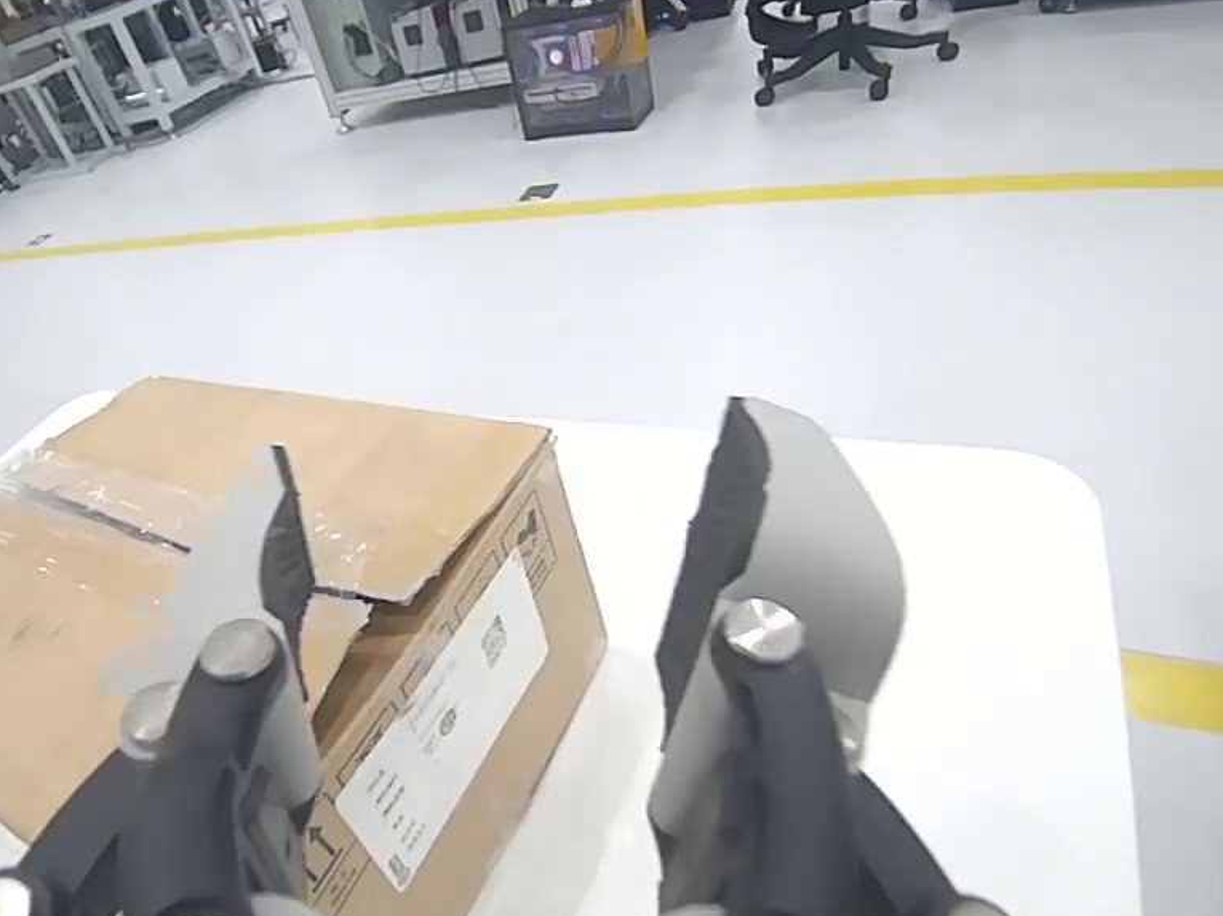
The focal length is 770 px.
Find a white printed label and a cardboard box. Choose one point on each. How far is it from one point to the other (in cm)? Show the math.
White printed label: pixel (414, 774), depth ≈ 30.4 cm
Cardboard box: pixel (450, 640), depth ≈ 30.8 cm
Difference in the image plane ≈ 5.5 cm
Depth difference = 30.8 - 30.4 = 0.4 cm
Distance = sqrt(difference in the image plane^2 + depth difference^2) = sqrt(5.5^2 + 0.4^2) = 5.5 cm
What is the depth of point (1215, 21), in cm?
235.9
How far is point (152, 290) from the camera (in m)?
2.805
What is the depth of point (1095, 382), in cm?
133.3
